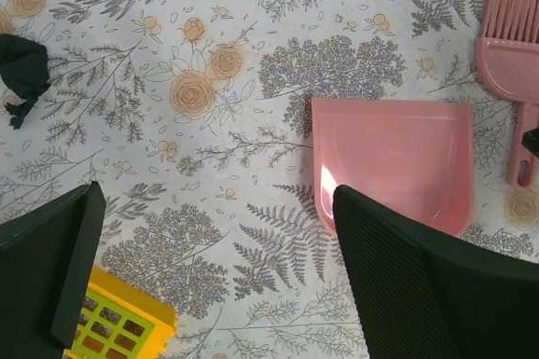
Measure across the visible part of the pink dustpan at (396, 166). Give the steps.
Physical size ~ 13.7 cm
Endpoints: (314, 164), (472, 169)
Size in the image = sqrt((472 - 314)**2 + (169 - 164)**2) = 158 px
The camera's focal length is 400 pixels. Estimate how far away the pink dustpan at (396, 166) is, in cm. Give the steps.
Distance = focal length * physical size / size in the image = 400 * 13.7 / 158 = 34.7 cm
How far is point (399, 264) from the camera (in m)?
0.093
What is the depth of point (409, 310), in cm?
8.8
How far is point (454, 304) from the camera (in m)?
0.071
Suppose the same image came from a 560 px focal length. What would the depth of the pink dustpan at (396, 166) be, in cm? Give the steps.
Distance = focal length * physical size / size in the image = 560 * 13.7 / 158 = 48.6 cm
